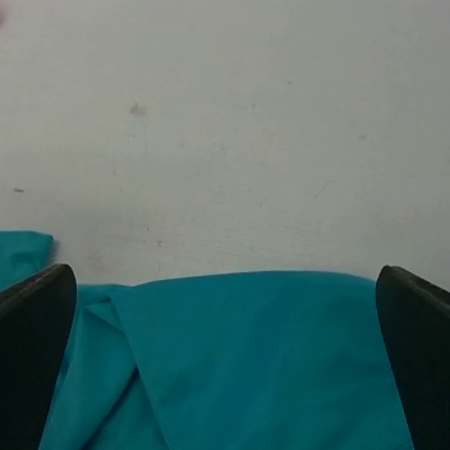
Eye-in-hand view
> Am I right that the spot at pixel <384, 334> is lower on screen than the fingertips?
Yes
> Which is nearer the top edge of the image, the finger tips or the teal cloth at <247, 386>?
The finger tips
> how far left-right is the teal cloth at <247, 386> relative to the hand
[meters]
Right 0.017 m
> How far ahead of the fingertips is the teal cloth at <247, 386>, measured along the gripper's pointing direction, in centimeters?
About 3.8 cm
